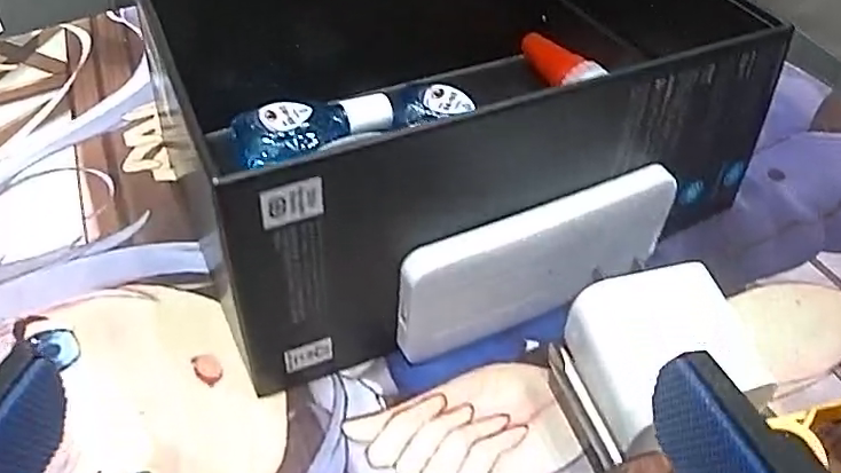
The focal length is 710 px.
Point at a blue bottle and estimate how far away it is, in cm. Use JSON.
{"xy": [278, 131], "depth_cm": 23.4}
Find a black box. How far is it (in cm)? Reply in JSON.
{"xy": [309, 239], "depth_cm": 14.7}
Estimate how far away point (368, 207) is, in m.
0.149
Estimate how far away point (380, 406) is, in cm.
17.3
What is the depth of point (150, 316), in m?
0.196
